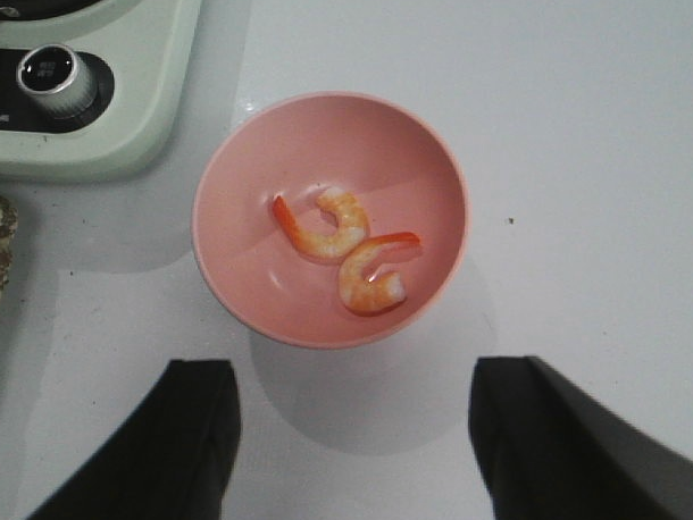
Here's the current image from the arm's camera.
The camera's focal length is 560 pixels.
distance from camera to the spot at (x=600, y=99)	35 centimetres.
front-most of the spot at (x=373, y=447), the spot at (x=499, y=92)	The spot at (x=373, y=447).
which farther the spot at (x=7, y=509) or the spot at (x=190, y=493)	The spot at (x=7, y=509).
line length the spot at (x=46, y=164) to the spot at (x=373, y=447)	22 centimetres.
